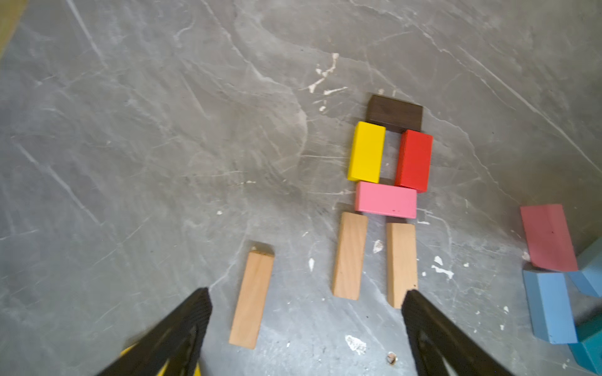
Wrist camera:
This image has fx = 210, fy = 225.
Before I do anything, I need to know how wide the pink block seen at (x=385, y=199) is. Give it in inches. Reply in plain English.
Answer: The pink block seen at (x=385, y=199): about 1.2in.
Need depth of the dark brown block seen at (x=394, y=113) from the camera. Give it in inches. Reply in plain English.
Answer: About 9.3in.
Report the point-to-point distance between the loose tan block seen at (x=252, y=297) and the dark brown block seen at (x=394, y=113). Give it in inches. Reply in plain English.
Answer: Around 9.1in.
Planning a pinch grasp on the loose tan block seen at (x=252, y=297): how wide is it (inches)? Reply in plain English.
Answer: Maybe 1.0in.
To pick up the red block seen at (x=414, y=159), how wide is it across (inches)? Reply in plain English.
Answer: Something like 1.3in.
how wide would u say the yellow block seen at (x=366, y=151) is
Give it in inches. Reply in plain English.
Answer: About 1.3in.
